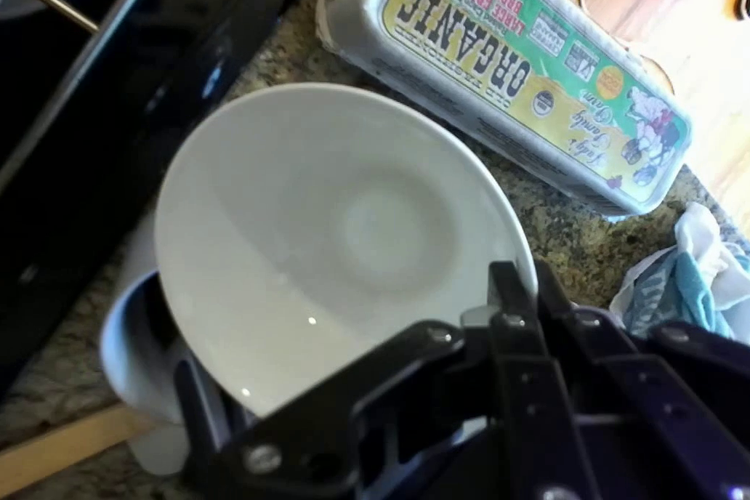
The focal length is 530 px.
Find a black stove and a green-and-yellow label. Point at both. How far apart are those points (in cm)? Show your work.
Black stove: pixel (54, 188), depth ~ 28.5 cm
Green-and-yellow label: pixel (477, 22), depth ~ 30.2 cm
Gap in the image plane ~ 24.7 cm
Depth gap = 30.2 - 28.5 = 1.7 cm
Distance = sqrt(gap in the image plane**2 + depth gap**2) = sqrt(24.7**2 + 1.7**2) = 24.8 cm
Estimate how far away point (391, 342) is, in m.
0.117
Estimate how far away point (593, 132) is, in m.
0.360
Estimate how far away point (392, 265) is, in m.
0.207
